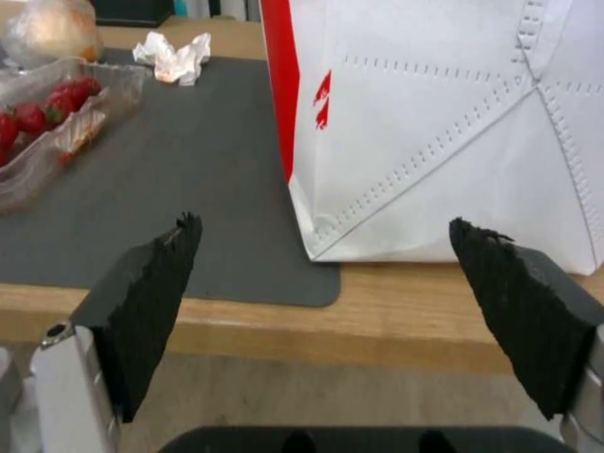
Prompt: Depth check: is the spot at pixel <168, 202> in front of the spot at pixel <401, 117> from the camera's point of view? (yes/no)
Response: No

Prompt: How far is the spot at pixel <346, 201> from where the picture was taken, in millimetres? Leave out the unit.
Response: 186

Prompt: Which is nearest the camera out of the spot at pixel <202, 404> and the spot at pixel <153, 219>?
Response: spot at pixel <153, 219>

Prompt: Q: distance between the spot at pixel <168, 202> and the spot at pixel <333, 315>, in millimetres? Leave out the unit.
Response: 156

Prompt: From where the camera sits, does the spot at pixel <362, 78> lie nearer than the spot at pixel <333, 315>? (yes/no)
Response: Yes

